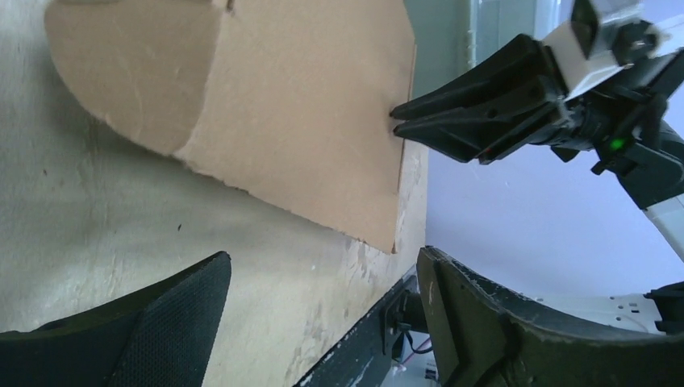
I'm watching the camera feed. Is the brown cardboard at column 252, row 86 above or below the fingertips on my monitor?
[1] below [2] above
[2] above
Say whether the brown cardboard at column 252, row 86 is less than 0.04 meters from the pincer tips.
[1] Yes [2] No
[2] No
